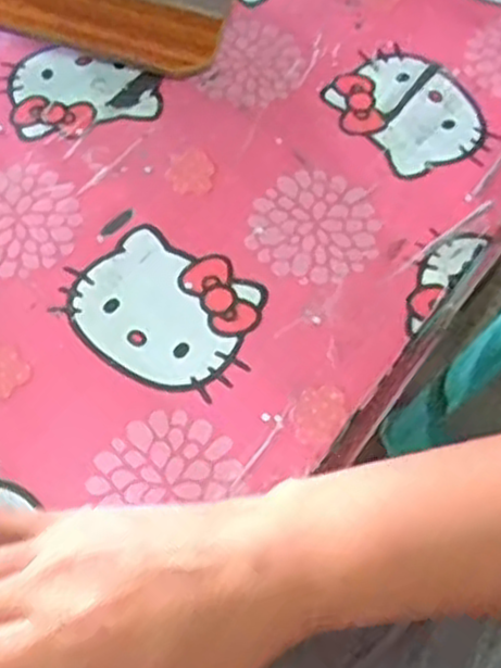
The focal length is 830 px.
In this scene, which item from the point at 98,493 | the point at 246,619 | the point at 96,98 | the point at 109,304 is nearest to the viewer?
the point at 246,619

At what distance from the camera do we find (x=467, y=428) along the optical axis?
137.2 centimetres

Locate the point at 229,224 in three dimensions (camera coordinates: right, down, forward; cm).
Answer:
(-1.0, -5.4, 40.3)

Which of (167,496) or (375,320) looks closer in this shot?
(167,496)

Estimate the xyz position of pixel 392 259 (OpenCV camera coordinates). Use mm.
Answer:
(67, -36, 404)

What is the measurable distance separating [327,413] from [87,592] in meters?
0.15

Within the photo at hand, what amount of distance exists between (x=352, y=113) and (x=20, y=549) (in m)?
0.29

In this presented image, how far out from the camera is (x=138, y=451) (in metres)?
0.34

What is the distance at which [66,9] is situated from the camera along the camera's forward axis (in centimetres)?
43.7

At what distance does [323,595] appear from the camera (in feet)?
0.90

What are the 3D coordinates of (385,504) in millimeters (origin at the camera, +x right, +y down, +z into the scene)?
(44, 56, 289)

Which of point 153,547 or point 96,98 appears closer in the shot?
point 153,547

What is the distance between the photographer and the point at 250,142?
0.42 metres

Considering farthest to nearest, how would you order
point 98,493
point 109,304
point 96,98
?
point 96,98 > point 109,304 > point 98,493

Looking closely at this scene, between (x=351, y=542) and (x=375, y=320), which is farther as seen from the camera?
(x=375, y=320)

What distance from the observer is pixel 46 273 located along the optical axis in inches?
14.88

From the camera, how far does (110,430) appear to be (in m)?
0.35

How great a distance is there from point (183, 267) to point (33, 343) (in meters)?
0.08

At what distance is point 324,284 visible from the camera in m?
0.39

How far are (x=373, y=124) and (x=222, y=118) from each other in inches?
3.20

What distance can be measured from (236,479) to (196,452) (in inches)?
0.78

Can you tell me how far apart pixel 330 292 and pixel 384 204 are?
2.37 inches

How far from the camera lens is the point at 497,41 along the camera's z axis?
483 mm
